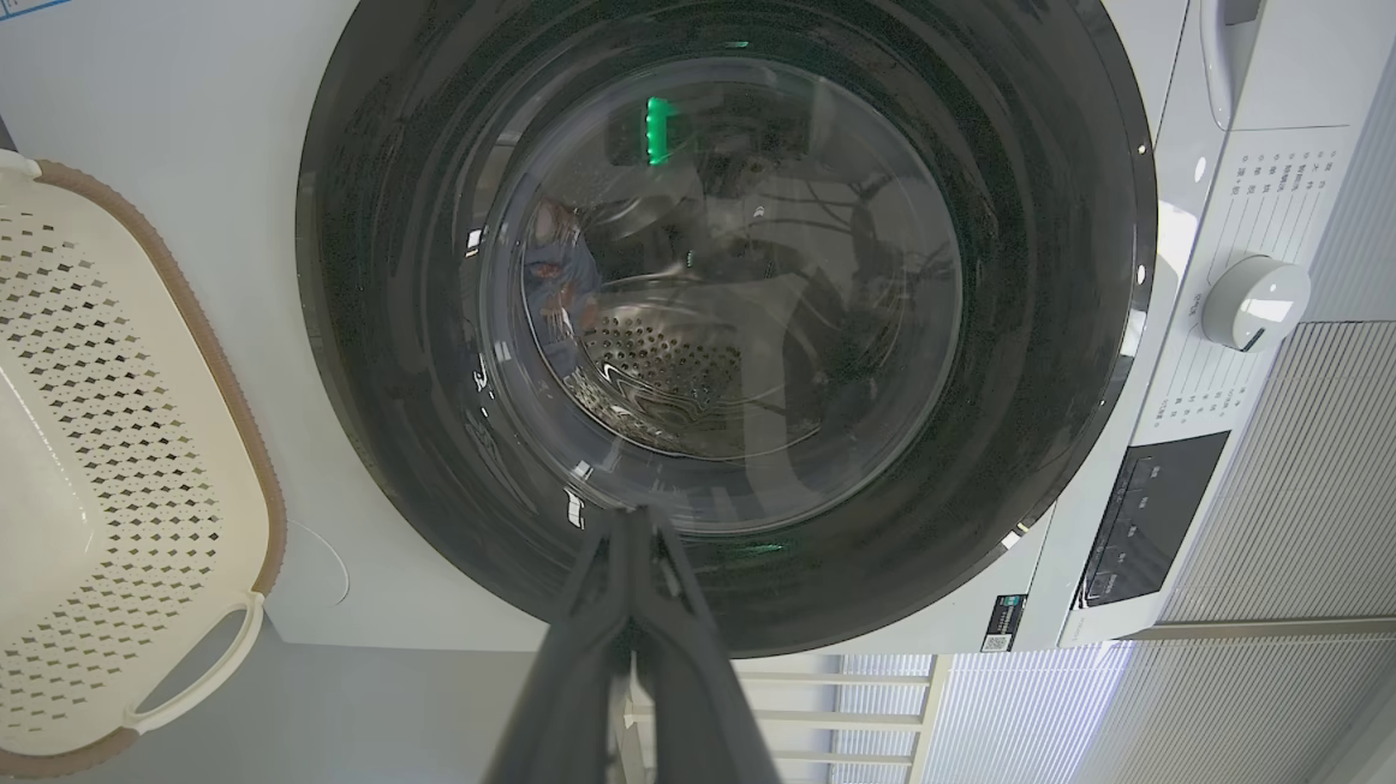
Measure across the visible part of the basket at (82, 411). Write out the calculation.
True size ≈ 30.2 cm
Opposite edges: (82, 173), (82, 768)
Apparent size = 768 - 173 = 595 px
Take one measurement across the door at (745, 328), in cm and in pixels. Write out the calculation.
True size ≈ 44.5 cm
Opposite edges: (308, 328), (1128, 328)
Apparent size = 1128 - 308 = 820 px
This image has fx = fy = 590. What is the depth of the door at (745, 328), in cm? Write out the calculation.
Depth = focal length * true size / apparent size = 590 * 44.5 / 820 = 32.0 cm
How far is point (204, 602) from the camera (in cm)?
37.9
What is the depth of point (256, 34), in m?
0.304
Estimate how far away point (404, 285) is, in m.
0.332
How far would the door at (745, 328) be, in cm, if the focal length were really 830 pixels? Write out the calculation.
Depth = focal length * true size / apparent size = 830 * 44.5 / 820 = 45.0 cm
